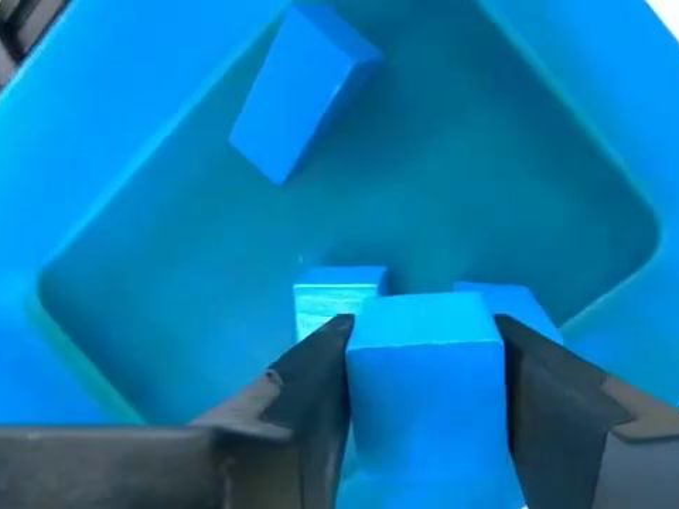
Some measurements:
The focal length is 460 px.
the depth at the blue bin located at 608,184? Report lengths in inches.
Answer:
6.4
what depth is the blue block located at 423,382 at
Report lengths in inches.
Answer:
3.2
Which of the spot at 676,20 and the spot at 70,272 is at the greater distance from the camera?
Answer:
spot at 70,272
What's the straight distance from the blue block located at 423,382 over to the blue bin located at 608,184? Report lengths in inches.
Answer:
5.0
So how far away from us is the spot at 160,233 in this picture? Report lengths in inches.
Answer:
8.4
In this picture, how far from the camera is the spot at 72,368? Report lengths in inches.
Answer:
9.1
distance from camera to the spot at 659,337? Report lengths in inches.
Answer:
5.4
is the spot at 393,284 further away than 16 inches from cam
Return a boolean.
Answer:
False
